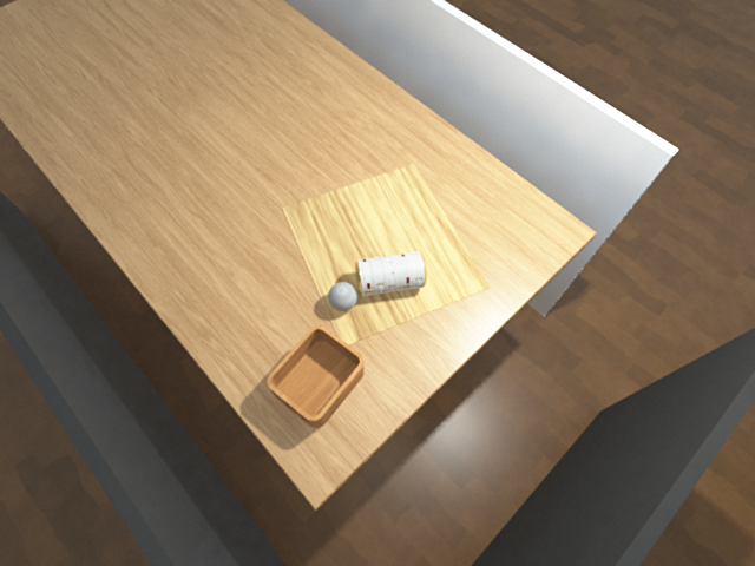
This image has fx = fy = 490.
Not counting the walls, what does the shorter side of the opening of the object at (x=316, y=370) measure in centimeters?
9.6

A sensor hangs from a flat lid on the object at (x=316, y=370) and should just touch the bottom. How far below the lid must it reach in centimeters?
5.1

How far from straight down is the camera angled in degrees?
27

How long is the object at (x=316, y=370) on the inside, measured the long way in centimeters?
11.9

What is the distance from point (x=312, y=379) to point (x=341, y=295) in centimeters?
15.1

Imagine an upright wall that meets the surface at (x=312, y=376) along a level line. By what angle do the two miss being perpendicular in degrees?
0

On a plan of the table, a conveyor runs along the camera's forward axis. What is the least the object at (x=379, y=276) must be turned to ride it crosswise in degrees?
10

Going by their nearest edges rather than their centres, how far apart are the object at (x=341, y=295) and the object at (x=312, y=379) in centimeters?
4.9

